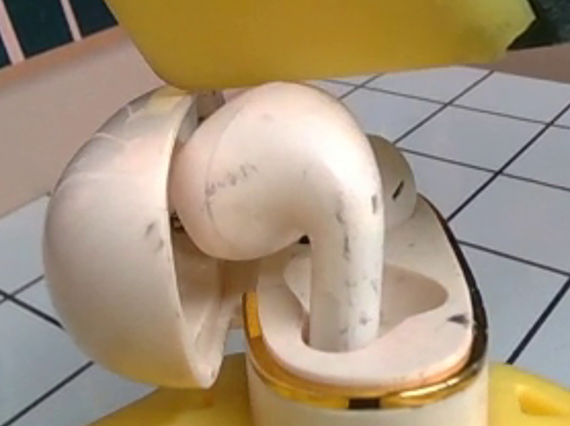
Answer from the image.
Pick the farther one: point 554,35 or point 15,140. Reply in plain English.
Ranking point 554,35 and point 15,140 by depth, the farther comes out as point 15,140.
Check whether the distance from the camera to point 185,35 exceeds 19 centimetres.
No
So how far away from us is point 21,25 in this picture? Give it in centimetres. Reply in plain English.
Seen from the camera, point 21,25 lies at a depth of 61.1 centimetres.
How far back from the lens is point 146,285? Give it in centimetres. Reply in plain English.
From the look of it, point 146,285 is 6.6 centimetres from the camera.
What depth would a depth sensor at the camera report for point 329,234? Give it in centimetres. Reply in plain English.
The image puts point 329,234 at a depth of 6.7 centimetres.
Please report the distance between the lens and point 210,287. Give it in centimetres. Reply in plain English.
The z-distance from the camera to point 210,287 is 7.5 centimetres.
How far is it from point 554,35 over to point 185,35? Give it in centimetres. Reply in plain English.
The distance from point 554,35 to point 185,35 is 3.6 centimetres.
